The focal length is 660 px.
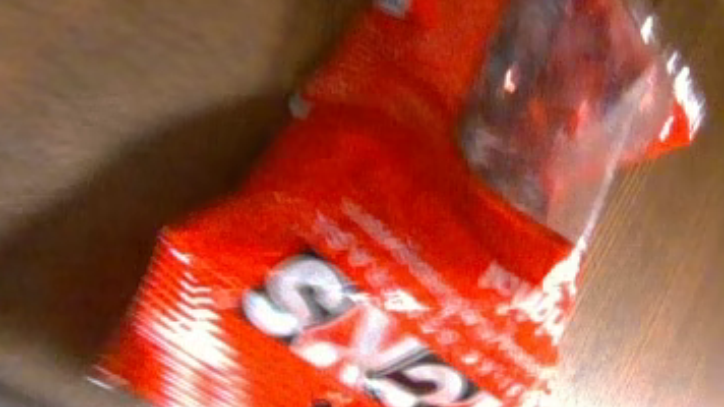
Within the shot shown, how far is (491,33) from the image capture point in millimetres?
151

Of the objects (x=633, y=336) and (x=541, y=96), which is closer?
(x=541, y=96)

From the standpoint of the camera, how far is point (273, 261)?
113 millimetres

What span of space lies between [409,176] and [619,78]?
0.073 metres

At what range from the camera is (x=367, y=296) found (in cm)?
12.0

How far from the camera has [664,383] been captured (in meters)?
0.264

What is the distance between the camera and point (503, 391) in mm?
140

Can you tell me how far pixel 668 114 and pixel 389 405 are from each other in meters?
0.120

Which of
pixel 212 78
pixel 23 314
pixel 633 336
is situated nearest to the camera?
pixel 23 314

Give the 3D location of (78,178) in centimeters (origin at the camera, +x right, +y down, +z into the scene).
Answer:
(-5.3, -0.5, 12.4)

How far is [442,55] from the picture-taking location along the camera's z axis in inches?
5.85

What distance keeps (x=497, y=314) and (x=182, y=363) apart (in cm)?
6.2

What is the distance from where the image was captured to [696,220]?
28.0cm

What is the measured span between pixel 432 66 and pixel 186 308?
0.248 ft

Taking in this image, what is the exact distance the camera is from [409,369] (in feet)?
0.420

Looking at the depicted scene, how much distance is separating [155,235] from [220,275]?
0.029 meters

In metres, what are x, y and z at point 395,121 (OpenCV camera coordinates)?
(0.007, -0.018, 0.141)

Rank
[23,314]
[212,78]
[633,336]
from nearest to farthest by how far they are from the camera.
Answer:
[23,314], [212,78], [633,336]

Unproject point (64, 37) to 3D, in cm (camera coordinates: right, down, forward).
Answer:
(-5.5, -3.1, 12.2)

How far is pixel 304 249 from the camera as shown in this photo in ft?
0.377

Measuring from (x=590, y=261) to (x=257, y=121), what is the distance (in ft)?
0.447

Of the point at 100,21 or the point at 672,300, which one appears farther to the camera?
the point at 672,300
